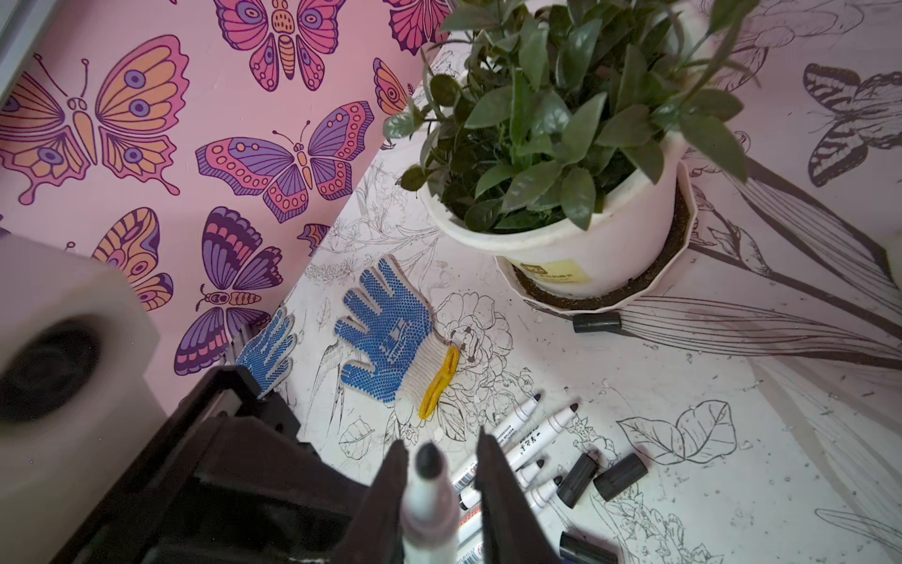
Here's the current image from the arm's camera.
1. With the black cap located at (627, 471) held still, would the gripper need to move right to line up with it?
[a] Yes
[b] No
a
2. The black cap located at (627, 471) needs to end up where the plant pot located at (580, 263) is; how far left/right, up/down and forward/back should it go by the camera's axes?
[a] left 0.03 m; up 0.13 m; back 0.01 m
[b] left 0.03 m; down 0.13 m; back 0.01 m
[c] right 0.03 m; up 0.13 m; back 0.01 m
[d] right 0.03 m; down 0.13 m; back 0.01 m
a
